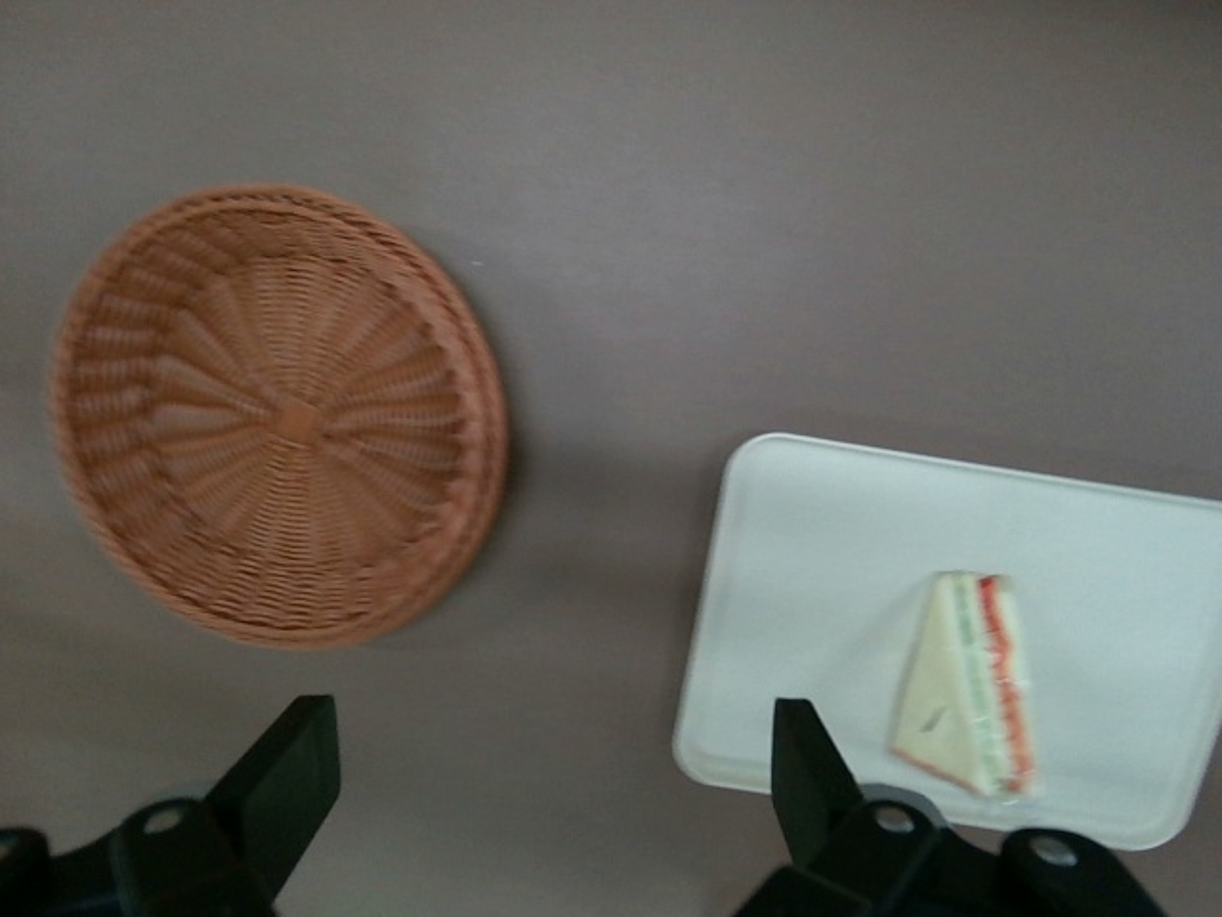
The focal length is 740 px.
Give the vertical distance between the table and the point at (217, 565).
Around 2.8 cm
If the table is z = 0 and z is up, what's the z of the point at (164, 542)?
Around 3.2 cm
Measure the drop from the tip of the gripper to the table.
Around 35.4 cm
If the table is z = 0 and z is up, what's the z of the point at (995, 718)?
Around 6.7 cm
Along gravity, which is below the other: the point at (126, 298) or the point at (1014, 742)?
The point at (126, 298)
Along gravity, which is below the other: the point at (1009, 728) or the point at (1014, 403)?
The point at (1014, 403)
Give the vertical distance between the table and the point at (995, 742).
Around 7.8 cm
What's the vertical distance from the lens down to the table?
Around 50.4 cm
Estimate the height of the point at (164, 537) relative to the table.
Around 3.0 cm
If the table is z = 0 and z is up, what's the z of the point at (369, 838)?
Around 0.0 cm
